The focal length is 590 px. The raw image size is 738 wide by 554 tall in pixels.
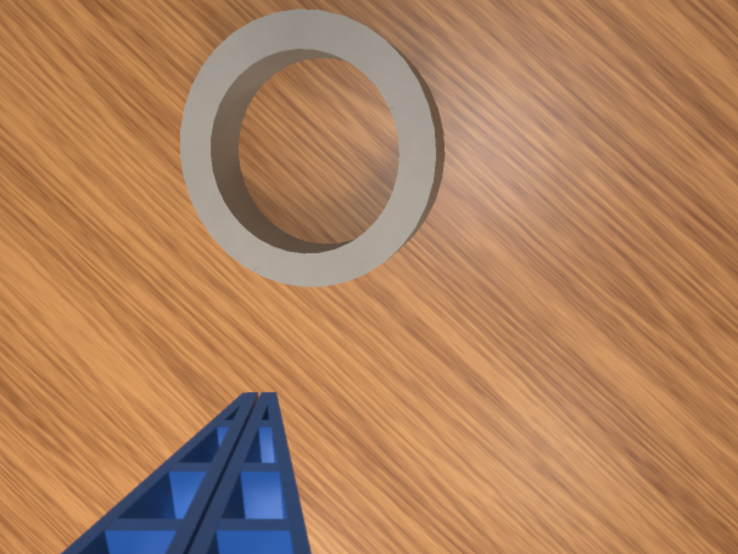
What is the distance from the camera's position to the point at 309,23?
8.36 inches

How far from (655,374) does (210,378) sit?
0.646 ft

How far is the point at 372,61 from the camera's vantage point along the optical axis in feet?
0.688

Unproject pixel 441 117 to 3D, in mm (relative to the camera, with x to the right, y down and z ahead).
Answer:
(28, -63, 231)

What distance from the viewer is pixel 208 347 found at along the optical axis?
0.921 ft

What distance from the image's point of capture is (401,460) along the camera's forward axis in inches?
10.53

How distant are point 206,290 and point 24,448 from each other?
0.496 ft

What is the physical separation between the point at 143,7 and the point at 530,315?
0.209 m

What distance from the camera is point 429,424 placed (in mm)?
260

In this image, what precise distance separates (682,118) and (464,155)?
78 millimetres

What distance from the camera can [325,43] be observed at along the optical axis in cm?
21.2

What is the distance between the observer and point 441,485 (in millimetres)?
265

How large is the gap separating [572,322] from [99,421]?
24.0 centimetres

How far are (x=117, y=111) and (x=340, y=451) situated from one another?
0.607ft

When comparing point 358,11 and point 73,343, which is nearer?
point 358,11

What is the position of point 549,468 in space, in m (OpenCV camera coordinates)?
(0.077, 0.081, 0.250)

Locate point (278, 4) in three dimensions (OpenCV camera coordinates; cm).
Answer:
(-3.6, -11.0, 23.8)

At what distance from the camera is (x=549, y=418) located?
246 millimetres

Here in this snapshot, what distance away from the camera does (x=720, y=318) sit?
0.221 meters
